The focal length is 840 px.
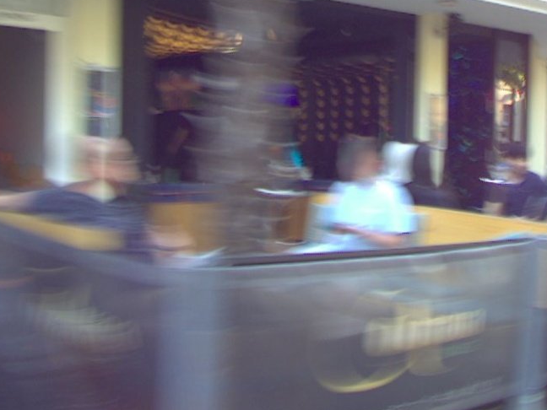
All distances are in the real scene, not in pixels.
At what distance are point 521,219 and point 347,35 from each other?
778 cm

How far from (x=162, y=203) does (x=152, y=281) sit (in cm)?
168

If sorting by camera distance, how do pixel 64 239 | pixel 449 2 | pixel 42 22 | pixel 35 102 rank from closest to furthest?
pixel 64 239 → pixel 42 22 → pixel 35 102 → pixel 449 2

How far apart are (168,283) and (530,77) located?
24.9 feet

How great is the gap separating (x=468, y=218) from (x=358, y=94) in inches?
383

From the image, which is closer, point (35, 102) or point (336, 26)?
point (35, 102)

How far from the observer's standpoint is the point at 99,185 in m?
3.52

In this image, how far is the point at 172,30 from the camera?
10441 mm

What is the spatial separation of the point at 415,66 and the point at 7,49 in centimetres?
511

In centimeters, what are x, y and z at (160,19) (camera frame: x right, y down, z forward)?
(-138, -218, 1007)

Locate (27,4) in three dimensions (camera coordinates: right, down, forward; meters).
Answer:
(-2.20, -1.72, 7.38)

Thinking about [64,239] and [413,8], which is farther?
[413,8]

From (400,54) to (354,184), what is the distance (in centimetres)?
632

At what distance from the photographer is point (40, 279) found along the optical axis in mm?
7262

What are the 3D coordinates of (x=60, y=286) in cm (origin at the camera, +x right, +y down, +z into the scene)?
(-173, 63, 684)

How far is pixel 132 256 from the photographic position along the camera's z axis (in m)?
8.31

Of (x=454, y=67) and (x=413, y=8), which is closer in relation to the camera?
(x=413, y=8)

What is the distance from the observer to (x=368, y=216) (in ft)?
16.4

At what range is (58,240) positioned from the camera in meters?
3.61

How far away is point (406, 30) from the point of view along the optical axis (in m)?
10.9

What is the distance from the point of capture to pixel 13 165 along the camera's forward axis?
8.81 m

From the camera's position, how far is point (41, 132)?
828cm

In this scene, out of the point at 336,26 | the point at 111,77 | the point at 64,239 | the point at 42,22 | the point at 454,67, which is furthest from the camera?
the point at 111,77
